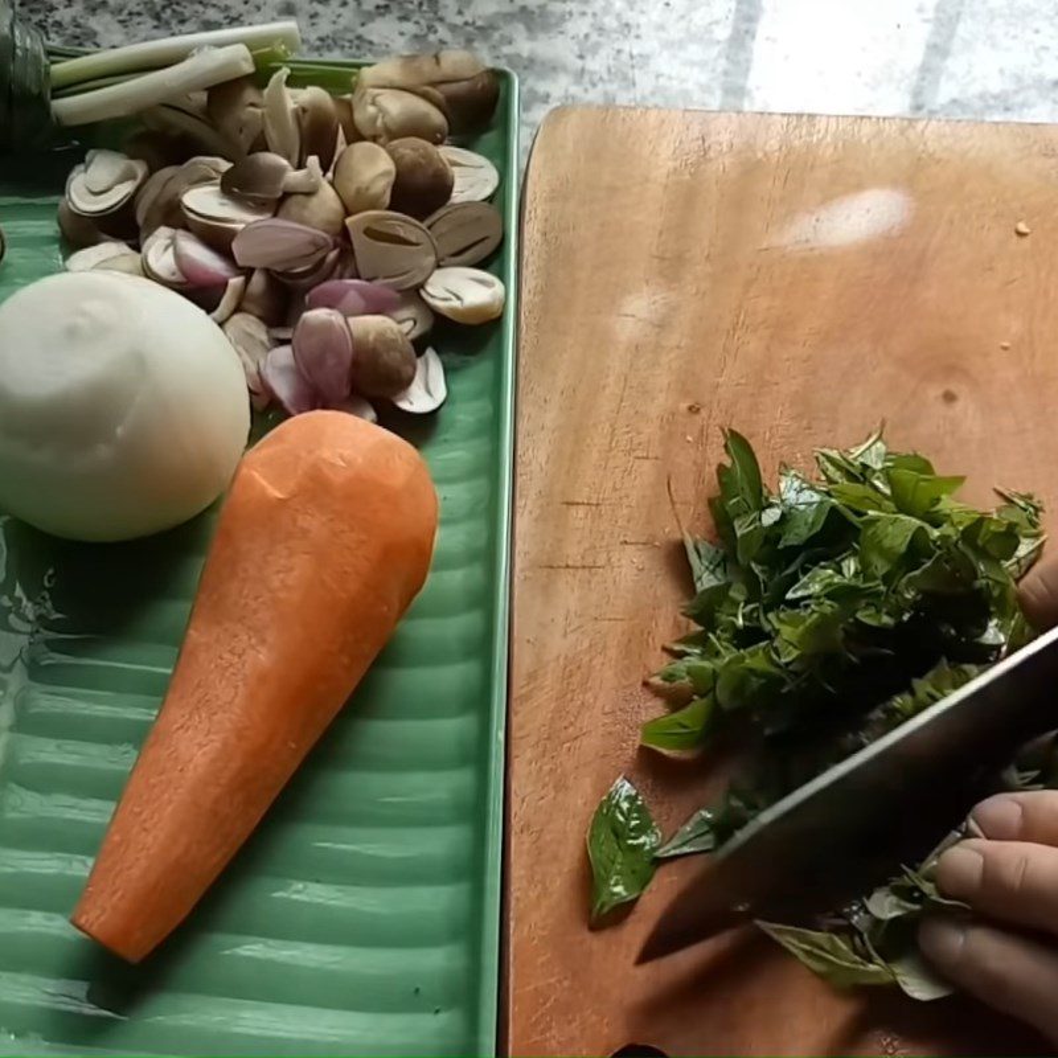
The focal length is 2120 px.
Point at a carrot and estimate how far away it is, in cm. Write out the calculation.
Position in the image: (262, 661)
Endpoints: (115, 951), (381, 431)
Span in pixels = sqrt((381 - 115)**2 + (951 - 431)**2) = 584 px
True span ~ 17.3 cm
Depth = focal length * true span / span in pixels = 2120 * 17.3 / 584 = 62.8 cm
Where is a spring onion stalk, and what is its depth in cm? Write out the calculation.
Position in the image: (171, 52)
Endpoints: (52, 73), (298, 31)
Span in pixels = sqrt((298 - 52)**2 + (73 - 31)**2) = 250 px
True span ~ 8.8 cm
Depth = focal length * true span / span in pixels = 2120 * 8.8 / 250 = 74.6 cm
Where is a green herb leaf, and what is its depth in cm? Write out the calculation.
Position in the image: (620, 848)
Endpoints: (597, 922), (628, 782)
Span in pixels = sqrt((628 - 597)**2 + (922 - 782)**2) = 143 px
True span ~ 4.2 cm
Depth = focal length * true span / span in pixels = 2120 * 4.2 / 143 = 62.3 cm
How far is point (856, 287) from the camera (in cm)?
73.7
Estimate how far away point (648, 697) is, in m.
0.649
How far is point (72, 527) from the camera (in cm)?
64.8
